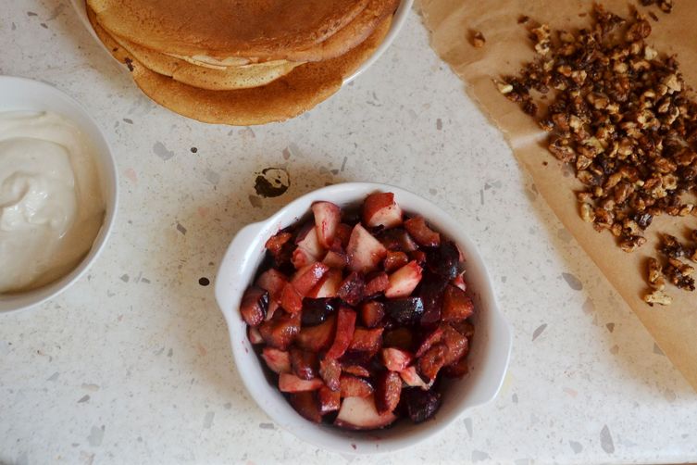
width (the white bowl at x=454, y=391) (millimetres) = 170
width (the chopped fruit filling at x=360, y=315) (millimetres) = 129
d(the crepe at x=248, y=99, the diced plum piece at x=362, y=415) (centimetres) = 19.2
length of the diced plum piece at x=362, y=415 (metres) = 0.033
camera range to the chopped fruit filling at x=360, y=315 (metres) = 0.561
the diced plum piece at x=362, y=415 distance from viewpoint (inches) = 22.1
